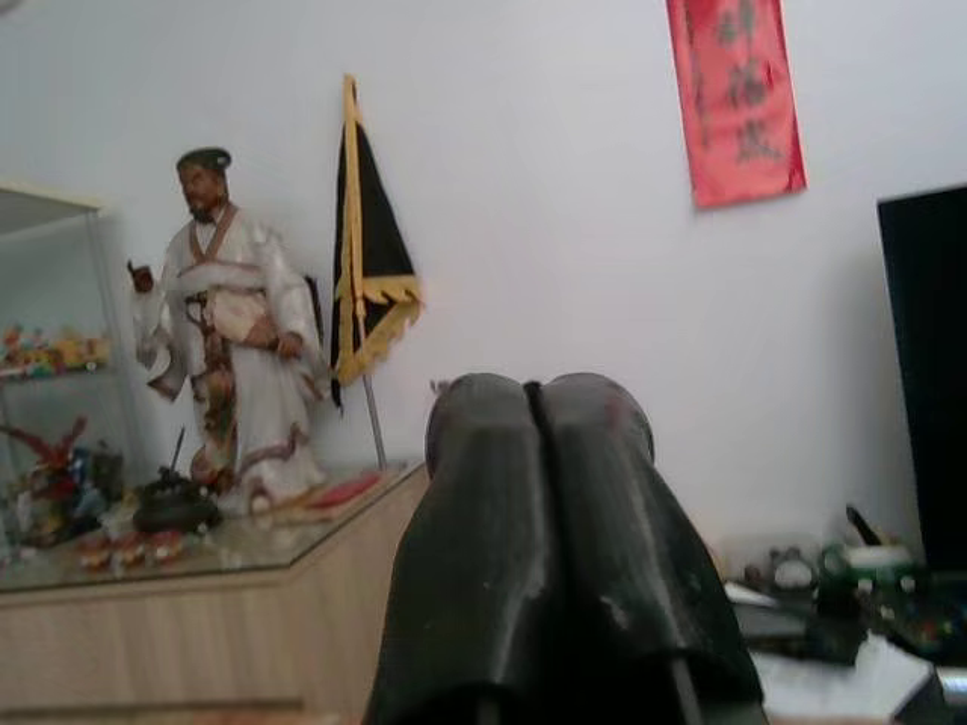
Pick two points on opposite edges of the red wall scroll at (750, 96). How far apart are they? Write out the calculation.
True size ≈ 19.1 cm
Edges: (681, 106), (792, 90)
Size in the image = √((792 − 681)² + (106 − 90)²) = 112 px
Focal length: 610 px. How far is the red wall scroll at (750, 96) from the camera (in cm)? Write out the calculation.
Distance = focal length × true size ÷ size in the image = 610 × 19.1 ÷ 112 = 104.0 cm
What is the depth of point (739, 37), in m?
1.097
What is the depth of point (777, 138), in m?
1.091
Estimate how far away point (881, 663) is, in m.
0.799
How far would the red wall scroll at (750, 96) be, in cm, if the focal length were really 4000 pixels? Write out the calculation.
Distance = focal length × true size ÷ size in the image = 4000 × 19.1 ÷ 112 = 682.1 cm
